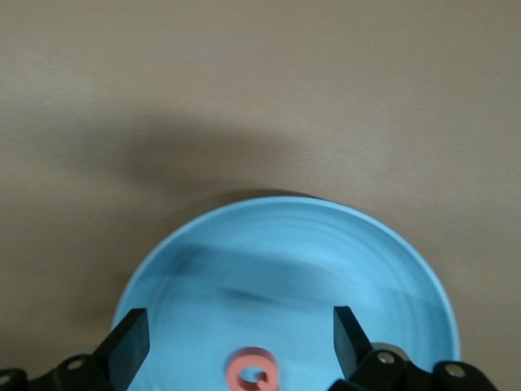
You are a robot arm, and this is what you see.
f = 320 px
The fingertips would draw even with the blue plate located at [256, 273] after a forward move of 3.2 cm.
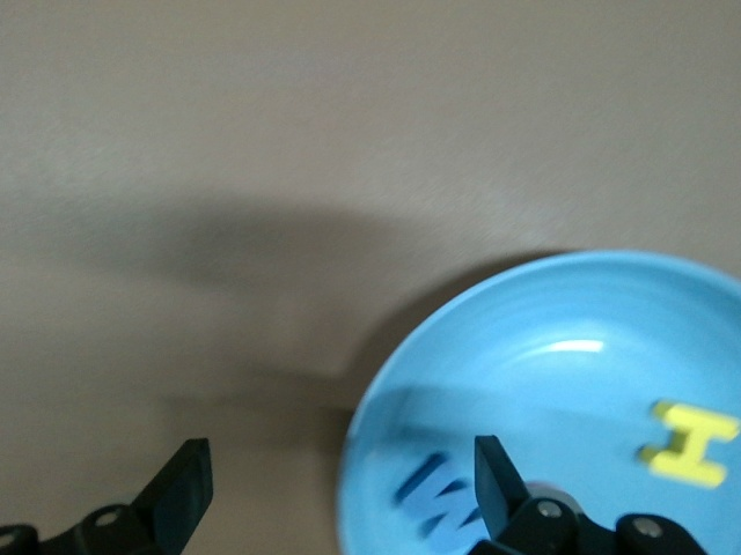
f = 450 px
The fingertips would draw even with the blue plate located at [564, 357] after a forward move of 2.7 cm.
